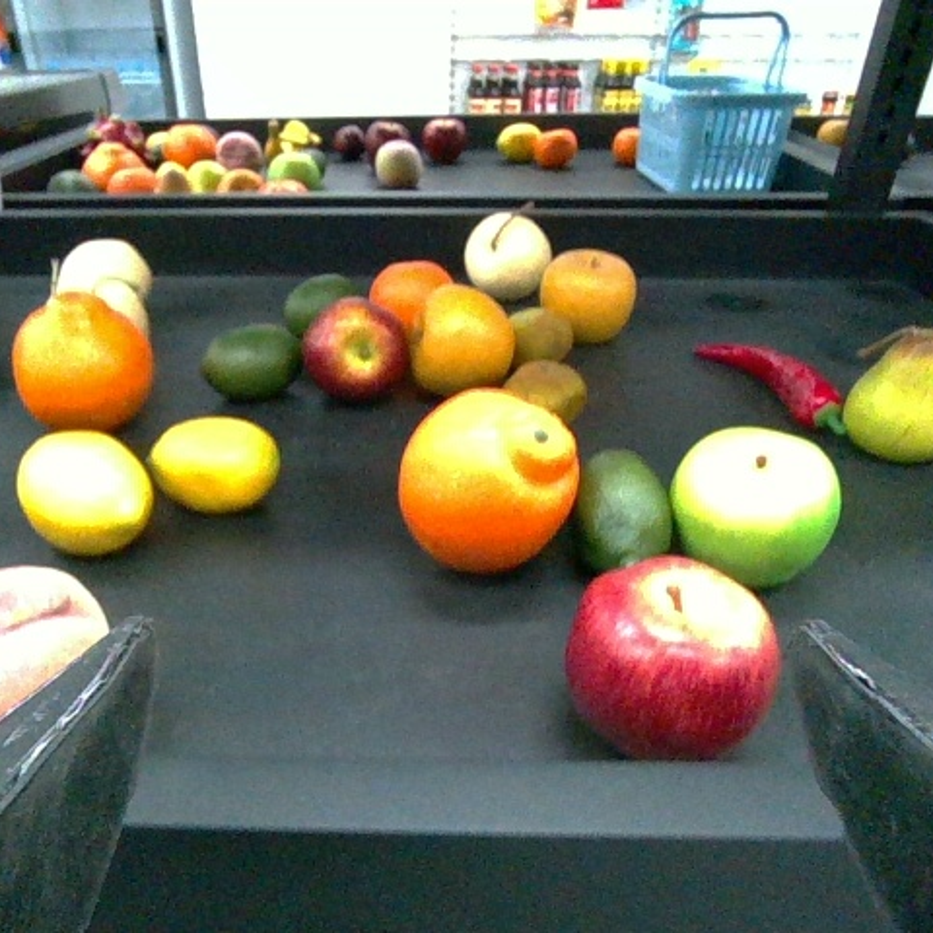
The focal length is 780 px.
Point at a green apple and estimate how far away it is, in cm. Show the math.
Pixel: (753, 502)
Edges: (680, 460), (829, 540)
Span in the image = sqrt((829 - 680)^2 + (540 - 460)^2) = 169 px
Physical span ≈ 8.4 cm
Depth = focal length * physical span / span in the image = 780 * 8.4 / 169 = 38.8 cm
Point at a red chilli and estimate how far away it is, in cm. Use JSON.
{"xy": [772, 380], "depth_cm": 62.8}
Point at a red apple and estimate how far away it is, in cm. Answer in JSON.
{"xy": [673, 656], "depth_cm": 28.3}
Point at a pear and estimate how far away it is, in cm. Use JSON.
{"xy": [906, 399], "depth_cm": 51.6}
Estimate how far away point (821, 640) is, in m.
0.094
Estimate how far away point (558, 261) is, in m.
0.723
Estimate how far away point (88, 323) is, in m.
0.541
